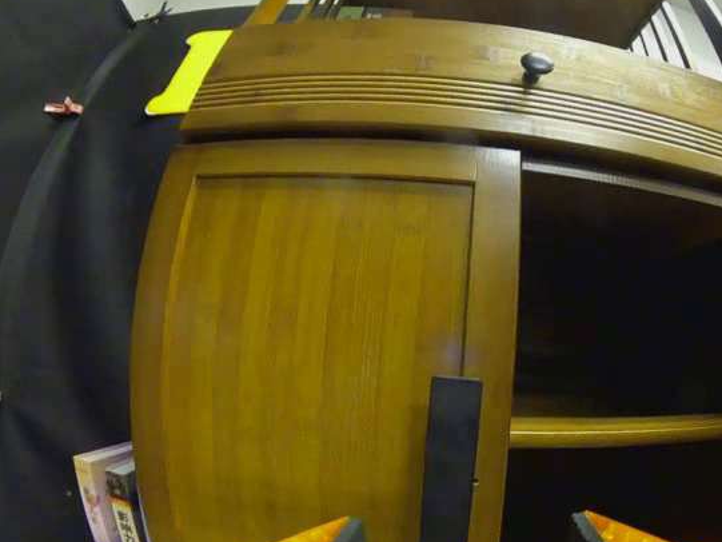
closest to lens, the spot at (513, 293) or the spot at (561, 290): The spot at (513, 293)
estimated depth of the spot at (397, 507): 23.3 cm
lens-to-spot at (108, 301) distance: 77.8 cm
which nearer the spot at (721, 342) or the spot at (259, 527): The spot at (259, 527)
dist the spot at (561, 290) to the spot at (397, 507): 48.8 cm
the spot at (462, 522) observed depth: 19.6 cm
